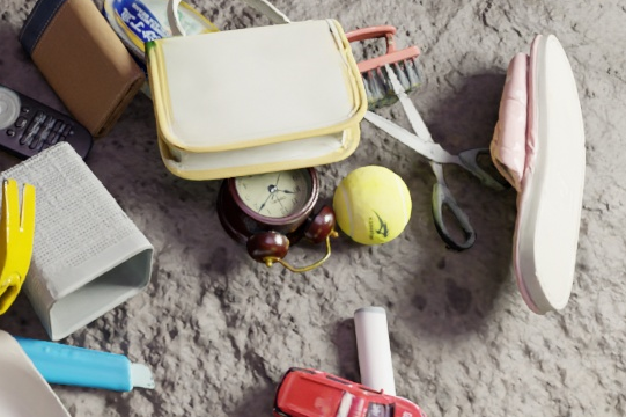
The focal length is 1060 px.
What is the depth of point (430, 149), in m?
0.910
